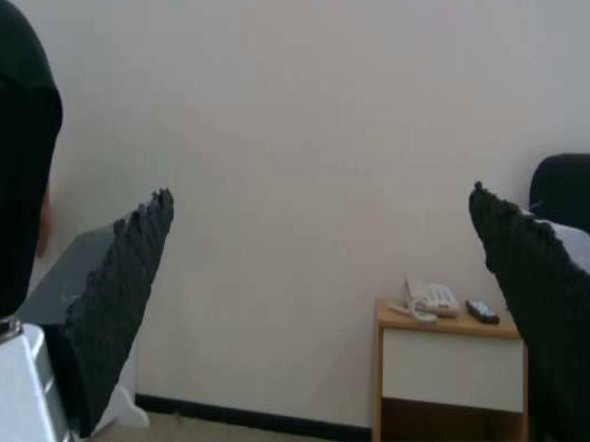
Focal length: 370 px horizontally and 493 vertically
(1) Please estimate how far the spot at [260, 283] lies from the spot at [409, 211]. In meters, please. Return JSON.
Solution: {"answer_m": 0.61}
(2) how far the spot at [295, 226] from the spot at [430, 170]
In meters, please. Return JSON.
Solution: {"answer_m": 0.53}
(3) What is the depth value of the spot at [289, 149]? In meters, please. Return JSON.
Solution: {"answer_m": 1.44}
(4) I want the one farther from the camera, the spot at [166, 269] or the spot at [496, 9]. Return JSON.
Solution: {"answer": "spot at [166, 269]"}
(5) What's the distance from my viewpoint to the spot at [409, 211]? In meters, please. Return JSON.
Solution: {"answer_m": 1.37}
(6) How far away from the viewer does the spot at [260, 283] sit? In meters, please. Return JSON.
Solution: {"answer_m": 1.48}
